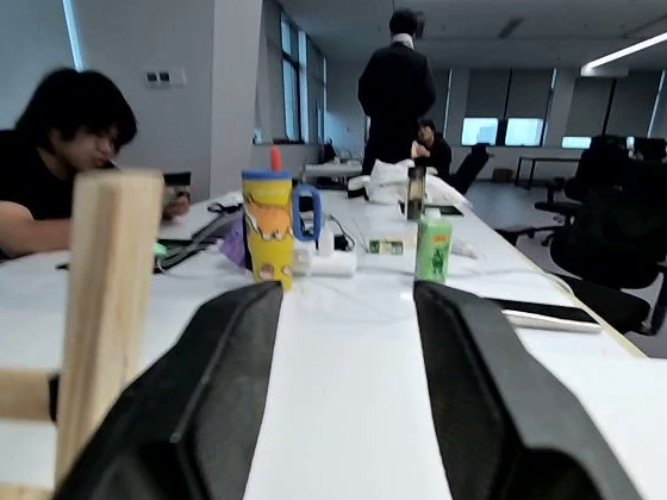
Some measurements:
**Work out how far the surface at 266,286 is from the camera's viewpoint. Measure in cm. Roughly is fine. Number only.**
9

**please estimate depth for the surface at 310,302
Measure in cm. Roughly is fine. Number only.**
61

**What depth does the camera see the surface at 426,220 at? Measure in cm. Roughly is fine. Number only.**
66

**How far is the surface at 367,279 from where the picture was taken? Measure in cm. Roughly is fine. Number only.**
73

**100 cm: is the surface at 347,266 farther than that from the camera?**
nope

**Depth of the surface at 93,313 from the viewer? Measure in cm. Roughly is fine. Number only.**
16

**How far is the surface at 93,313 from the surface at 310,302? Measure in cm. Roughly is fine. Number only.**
46

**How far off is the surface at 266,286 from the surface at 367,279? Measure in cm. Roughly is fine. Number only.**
65

